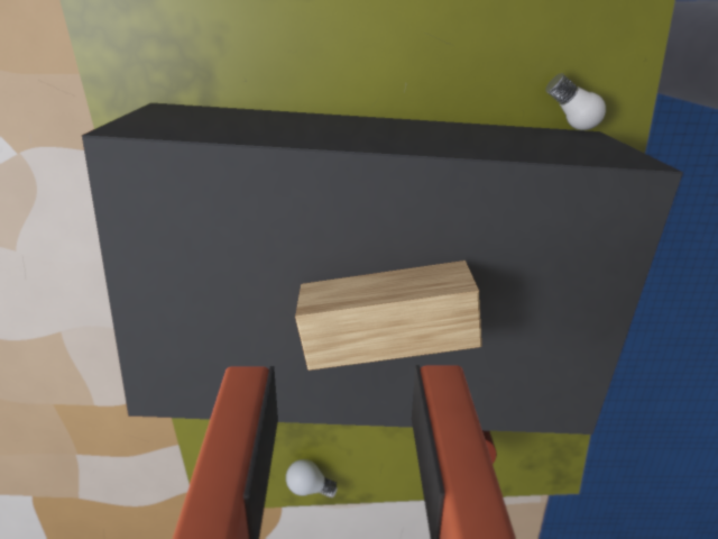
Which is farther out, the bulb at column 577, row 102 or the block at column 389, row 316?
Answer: The bulb
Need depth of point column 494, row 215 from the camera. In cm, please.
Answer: 22.9 centimeters
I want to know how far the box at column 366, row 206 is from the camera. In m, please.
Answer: 0.226 meters
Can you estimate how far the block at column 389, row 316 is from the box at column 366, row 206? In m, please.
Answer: 0.048 meters
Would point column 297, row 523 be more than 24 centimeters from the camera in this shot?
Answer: Yes
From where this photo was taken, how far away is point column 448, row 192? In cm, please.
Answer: 22.4 centimeters
